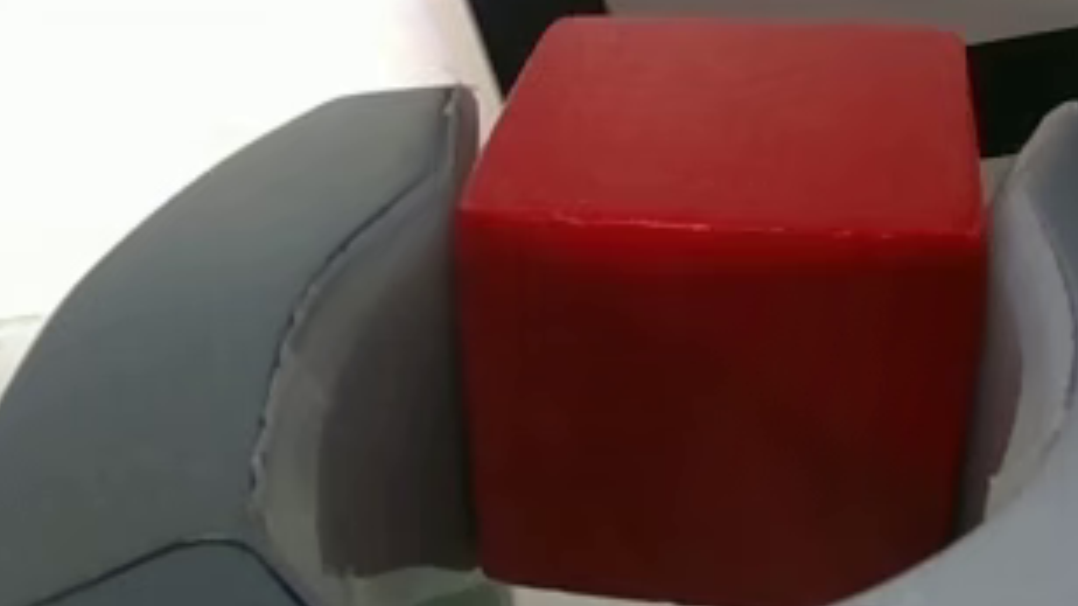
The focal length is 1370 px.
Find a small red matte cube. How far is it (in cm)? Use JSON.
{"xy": [719, 218], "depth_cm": 10.2}
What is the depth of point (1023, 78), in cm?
17.4
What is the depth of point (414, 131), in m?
0.111
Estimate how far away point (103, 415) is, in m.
0.086
